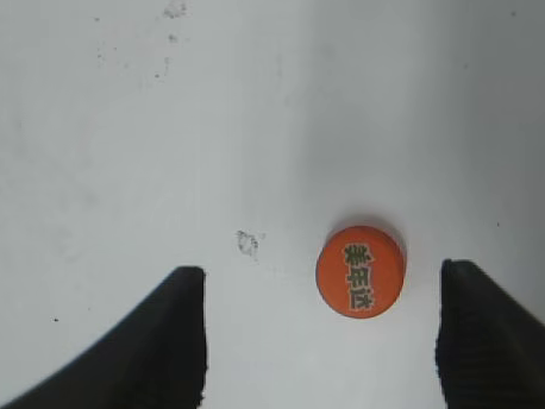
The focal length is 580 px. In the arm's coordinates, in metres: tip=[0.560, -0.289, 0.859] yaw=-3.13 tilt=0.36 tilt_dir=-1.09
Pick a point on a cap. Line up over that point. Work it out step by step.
Cap: at (358, 269)
Where the gripper would land: (353, 247)
Error right in the image: about 0.002 m
Error up in the image: about -0.007 m
Image right, in the arm's axes = (cos(yaw), sin(yaw)) = (cos(-3.13), sin(-3.13)) = (-1.000, -0.012)
Image up, in the arm's axes = (-sin(yaw), cos(yaw)) = (0.012, -1.000)
Move = error right * image right + error up * image up = 0.002 * (-1.000, -0.012) + (-0.007) * (0.012, -1.000) = (-0.002, 0.007) m
Goal = tip + move = (0.560, -0.289) + (-0.002, 0.007) = (0.558, -0.282) m
Length of the move = sqrt((-0.002)^2 + 0.007^2) = 0.007 m
Lined up before the move (within 0.02 m)? 0.007 < 0.02, so yes
